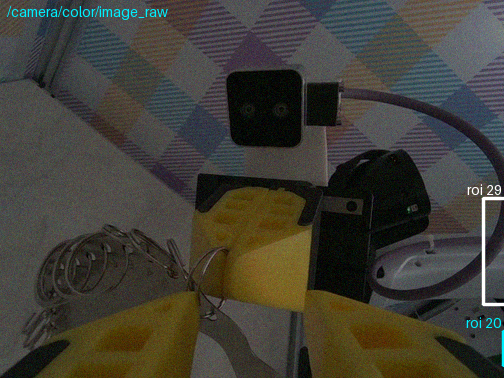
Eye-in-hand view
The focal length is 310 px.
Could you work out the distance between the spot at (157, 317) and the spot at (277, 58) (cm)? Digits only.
58.1
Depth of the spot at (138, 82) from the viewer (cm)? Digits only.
64.9
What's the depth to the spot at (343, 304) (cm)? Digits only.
7.9
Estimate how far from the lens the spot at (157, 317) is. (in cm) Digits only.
7.4
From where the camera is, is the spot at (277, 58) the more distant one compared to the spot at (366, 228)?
Yes
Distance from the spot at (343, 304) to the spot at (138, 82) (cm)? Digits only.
67.5
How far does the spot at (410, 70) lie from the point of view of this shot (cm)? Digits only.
54.6
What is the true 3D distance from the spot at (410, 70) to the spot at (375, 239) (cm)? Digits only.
42.9
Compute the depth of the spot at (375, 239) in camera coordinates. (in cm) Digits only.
25.3
